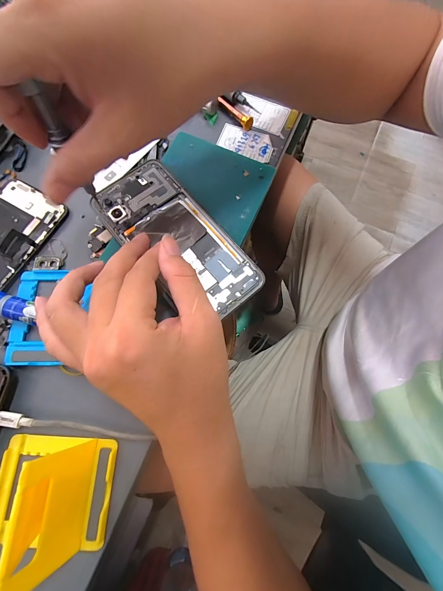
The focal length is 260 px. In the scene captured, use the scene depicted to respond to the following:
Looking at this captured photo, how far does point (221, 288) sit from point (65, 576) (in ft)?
0.800

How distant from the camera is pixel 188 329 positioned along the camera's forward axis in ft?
0.542

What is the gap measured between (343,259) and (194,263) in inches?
14.66

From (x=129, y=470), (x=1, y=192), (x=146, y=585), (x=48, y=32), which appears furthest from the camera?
(x=146, y=585)

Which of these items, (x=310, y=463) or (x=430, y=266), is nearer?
(x=430, y=266)

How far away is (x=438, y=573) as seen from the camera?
0.174 metres

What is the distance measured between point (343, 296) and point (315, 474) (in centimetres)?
28.8

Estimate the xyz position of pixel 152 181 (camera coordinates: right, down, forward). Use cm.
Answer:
(-6.4, -10.6, 24.1)

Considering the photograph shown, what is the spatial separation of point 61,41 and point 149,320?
135mm

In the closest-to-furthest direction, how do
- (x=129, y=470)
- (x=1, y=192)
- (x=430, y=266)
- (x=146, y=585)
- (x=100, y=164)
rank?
(x=100, y=164) → (x=129, y=470) → (x=1, y=192) → (x=430, y=266) → (x=146, y=585)

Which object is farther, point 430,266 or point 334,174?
point 334,174

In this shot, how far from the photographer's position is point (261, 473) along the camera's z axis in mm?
388

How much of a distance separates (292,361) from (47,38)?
0.442 meters

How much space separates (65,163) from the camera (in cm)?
16.0

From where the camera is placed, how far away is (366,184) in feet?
3.724

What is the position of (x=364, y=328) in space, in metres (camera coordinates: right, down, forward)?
(0.199, 0.046, 0.361)

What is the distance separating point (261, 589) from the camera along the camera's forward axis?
0.615ft

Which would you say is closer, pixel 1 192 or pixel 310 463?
pixel 1 192

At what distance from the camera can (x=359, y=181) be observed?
113.5 cm

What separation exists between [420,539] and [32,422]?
0.994ft

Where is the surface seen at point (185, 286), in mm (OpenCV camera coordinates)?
(-24, -6, 175)

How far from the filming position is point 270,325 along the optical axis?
0.976 m

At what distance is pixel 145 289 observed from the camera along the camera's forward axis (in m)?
0.166
